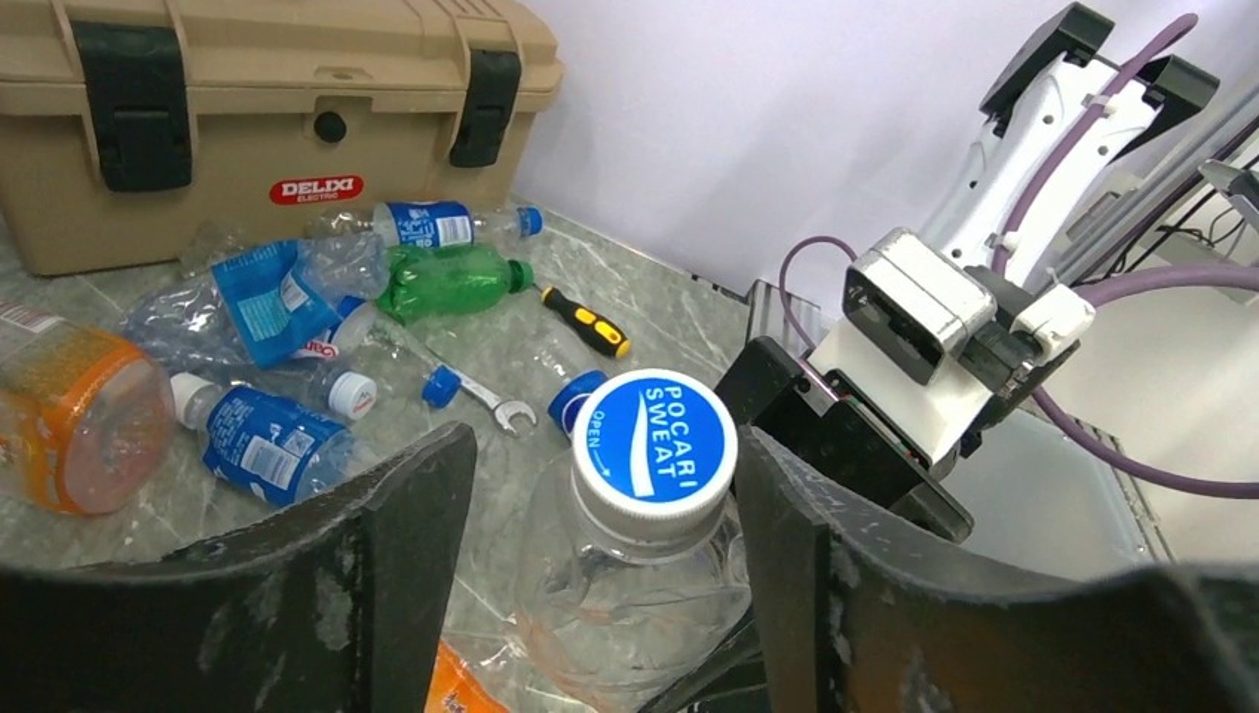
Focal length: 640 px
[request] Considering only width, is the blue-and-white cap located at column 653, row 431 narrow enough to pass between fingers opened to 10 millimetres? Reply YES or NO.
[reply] NO
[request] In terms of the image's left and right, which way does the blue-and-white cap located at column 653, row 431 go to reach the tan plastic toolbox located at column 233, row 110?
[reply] left
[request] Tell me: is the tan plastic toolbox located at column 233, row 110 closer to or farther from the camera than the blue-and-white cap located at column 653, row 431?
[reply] farther
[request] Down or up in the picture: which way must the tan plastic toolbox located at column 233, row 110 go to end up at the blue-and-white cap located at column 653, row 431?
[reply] down
